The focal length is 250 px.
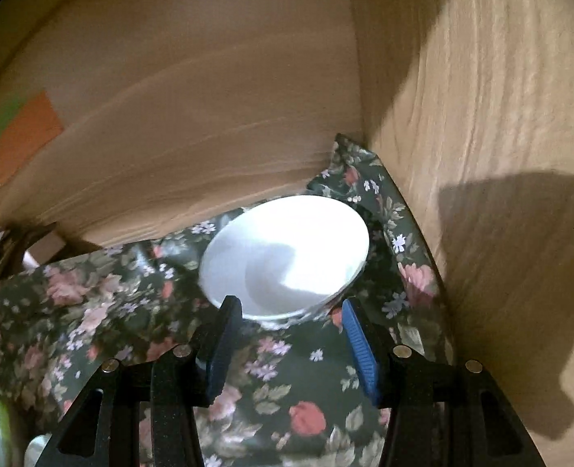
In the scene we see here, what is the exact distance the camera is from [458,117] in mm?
96

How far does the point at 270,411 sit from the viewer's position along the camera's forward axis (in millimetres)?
152

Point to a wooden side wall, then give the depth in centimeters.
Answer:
(499, 176), 8.0 centimeters

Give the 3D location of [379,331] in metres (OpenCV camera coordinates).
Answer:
(0.034, 0.036, 0.084)

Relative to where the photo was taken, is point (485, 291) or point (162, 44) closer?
point (485, 291)

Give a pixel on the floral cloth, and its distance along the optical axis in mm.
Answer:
(281, 420), 146 mm

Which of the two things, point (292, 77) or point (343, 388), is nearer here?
point (343, 388)

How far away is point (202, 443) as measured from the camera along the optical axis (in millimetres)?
136

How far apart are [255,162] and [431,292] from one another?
0.677 ft

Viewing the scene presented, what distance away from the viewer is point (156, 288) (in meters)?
0.267

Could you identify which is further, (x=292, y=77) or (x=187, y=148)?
(x=187, y=148)

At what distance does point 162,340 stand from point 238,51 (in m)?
0.275

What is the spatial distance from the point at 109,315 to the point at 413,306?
0.318 m

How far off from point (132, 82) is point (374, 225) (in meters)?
0.277

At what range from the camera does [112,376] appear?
5.5 centimetres

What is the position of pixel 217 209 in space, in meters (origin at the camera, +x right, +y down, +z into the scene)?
(-0.083, -0.029, 0.292)

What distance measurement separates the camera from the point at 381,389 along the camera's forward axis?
60 millimetres

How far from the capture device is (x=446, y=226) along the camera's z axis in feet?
0.445

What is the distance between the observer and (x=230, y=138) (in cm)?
23.4

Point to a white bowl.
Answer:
[285, 253]
